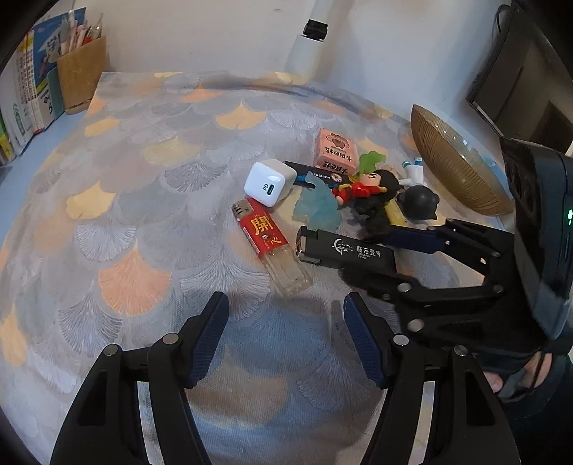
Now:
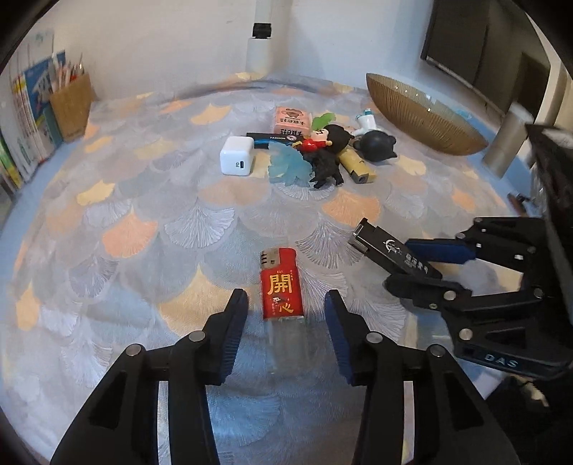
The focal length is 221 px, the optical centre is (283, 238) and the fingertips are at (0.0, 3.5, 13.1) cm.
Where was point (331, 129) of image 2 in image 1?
[382, 175]
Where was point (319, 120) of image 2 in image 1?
[367, 158]
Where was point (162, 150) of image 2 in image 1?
[177, 154]
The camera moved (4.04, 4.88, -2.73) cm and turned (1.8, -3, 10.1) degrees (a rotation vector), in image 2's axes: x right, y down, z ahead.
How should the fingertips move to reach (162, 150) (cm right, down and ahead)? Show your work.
In image 1: (177, 154)
Lens distortion: too large to triangulate
Depth by eye ≈ 20.9 cm
Right of the camera ≈ -13.9 cm
Down from the camera ≈ -10.2 cm
Offset = (right, down, depth) − fingertips = (-13.9, -10.2, 20.9) − (0.0, 3.5, 13.1) = (-13.9, -13.7, 7.8) cm
Is that point where the fingertips would close? no
